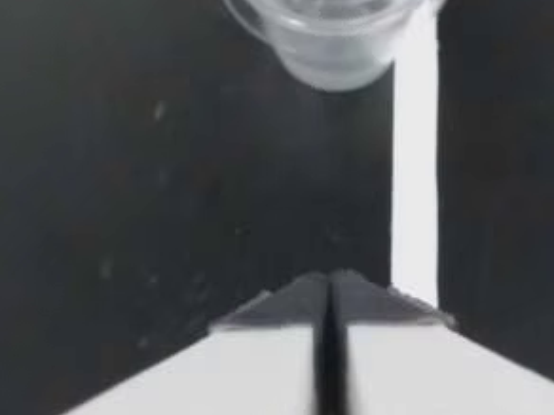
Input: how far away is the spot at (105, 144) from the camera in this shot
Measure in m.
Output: Maybe 0.246 m.
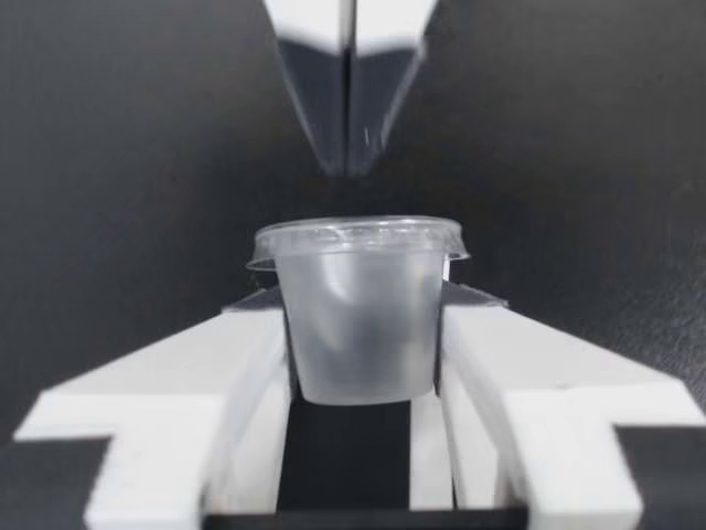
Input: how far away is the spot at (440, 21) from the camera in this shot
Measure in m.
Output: Maybe 0.190 m.
